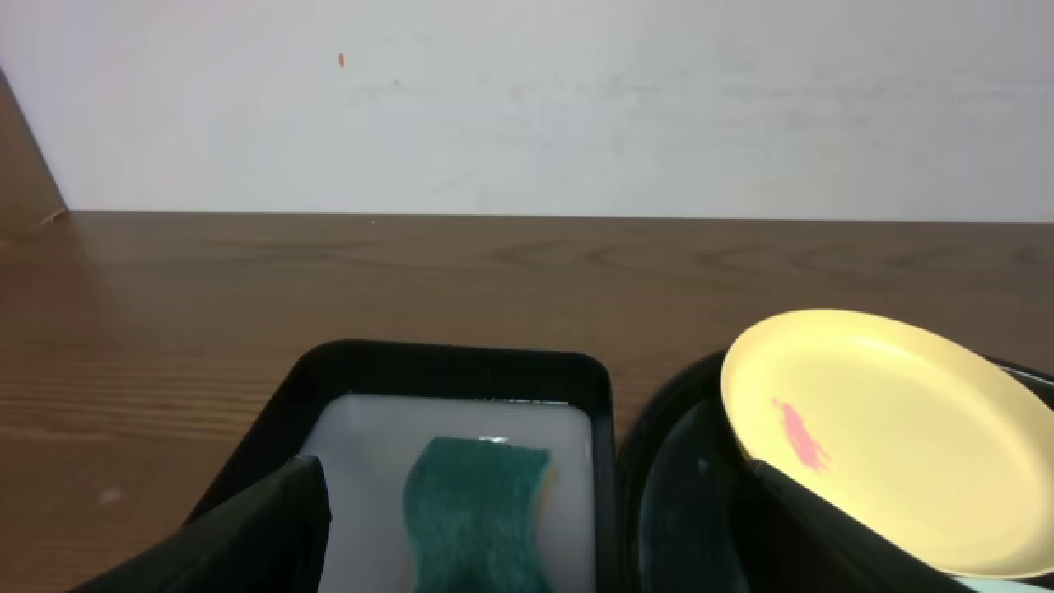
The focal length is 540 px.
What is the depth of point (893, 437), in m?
0.311
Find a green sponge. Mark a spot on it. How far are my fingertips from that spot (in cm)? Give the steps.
Where the fingertips would meet: at (526, 486), depth ≈ 9.5 cm
Green sponge: at (473, 483), depth ≈ 25.6 cm
Ahead = object depth - fingertip depth = 25.6 - 9.5 = 16.1 cm
Right of the fingertips ≈ -2.7 cm
Down from the fingertips ≈ 5.6 cm
Straight-line distance = √(ahead² + right² + down²) = √(16.1² + (-2.7)² + 5.6²) = 17.3 cm
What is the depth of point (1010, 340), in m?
0.412
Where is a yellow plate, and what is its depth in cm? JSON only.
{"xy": [868, 406], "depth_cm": 33.1}
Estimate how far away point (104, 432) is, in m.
0.325
